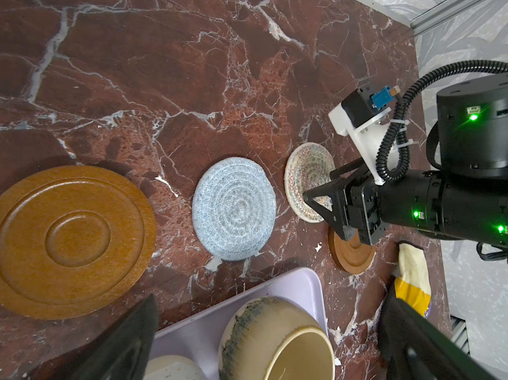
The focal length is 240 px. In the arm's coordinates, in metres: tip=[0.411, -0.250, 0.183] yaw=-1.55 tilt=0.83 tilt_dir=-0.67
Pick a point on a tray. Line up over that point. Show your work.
Tray: pixel (191, 338)
Spot straight below the gripper: (168, 254)
Offset right in the image ≈ 0.024 m
Offset up in the image ≈ -0.078 m
Image right, in the arm's axes = (cos(yaw), sin(yaw)) = (cos(-1.55), sin(-1.55)) = (0.021, -1.000)
Image up, in the arm's axes = (-sin(yaw), cos(yaw)) = (1.000, 0.021)
Move = offset right × image right + offset up × image up = 0.024 × (0.021, -1.000) + (-0.078) × (1.000, 0.021) = (-0.077, -0.026) m
Goal = tip + move = (0.411, -0.250) + (-0.077, -0.026) = (0.334, -0.276) m
Length of the move = √((-0.077)² + (-0.026)²) = 0.081 m
Lined up before moving (within 0.02 m)? 0.081 ≥ 0.02, so no
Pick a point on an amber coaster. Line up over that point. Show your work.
Amber coaster: pixel (63, 249)
Spot straight below the gripper: (168, 254)
Offset right in the image ≈ -0.079 m
Offset up in the image ≈ 0.012 m
Image right, in the arm's axes = (cos(yaw), sin(yaw)) = (cos(-1.55), sin(-1.55)) = (0.021, -1.000)
Image up, in the arm's axes = (-sin(yaw), cos(yaw)) = (1.000, 0.021)
Move = offset right × image right + offset up × image up = -0.079 × (0.021, -1.000) + 0.012 × (1.000, 0.021) = (0.010, 0.079) m
Goal = tip + move = (0.411, -0.250) + (0.010, 0.079) = (0.421, -0.171) m
Length of the move = √(0.010² + 0.079²) = 0.080 m
Lined up before moving (within 0.02 m)? 0.080 ≥ 0.02, so no
